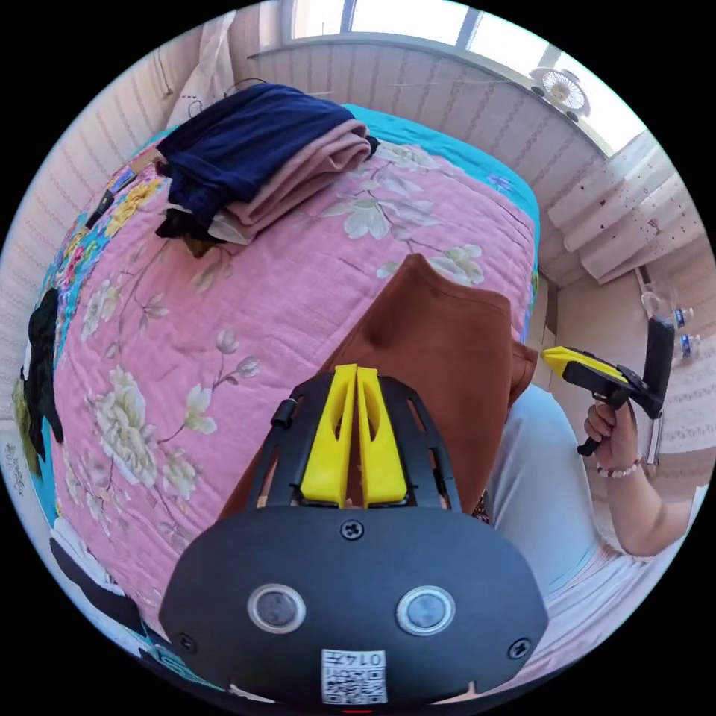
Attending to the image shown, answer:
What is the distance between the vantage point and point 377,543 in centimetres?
4.3

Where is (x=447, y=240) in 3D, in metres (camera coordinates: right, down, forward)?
(0.131, -0.187, 0.264)

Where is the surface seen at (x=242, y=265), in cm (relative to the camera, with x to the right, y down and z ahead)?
(-15.5, -13.3, 23.4)

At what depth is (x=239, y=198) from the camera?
17.5 centimetres

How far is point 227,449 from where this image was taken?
19.3 centimetres

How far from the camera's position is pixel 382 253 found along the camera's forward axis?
0.820ft

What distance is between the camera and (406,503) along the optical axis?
6.0cm

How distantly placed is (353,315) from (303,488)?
7.79 inches

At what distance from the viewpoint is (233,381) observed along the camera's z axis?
207mm

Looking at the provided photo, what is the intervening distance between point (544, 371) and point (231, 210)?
4.838 feet

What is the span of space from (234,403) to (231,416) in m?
0.015

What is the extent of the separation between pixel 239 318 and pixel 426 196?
35.5 cm

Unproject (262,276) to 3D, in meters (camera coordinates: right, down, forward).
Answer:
(-0.123, -0.113, 0.232)

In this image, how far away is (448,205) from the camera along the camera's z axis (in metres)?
0.282

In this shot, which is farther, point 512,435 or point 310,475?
point 512,435

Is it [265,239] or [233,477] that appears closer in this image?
[233,477]

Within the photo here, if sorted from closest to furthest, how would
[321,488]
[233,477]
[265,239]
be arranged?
[321,488], [233,477], [265,239]

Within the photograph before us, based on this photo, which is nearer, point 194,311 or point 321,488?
point 321,488

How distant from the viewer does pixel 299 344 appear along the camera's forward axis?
0.722 ft

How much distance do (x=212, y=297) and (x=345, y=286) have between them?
0.177 m

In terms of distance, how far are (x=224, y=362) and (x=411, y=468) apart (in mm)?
228

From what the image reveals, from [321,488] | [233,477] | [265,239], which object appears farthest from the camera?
[265,239]

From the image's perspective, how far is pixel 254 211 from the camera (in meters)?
0.204
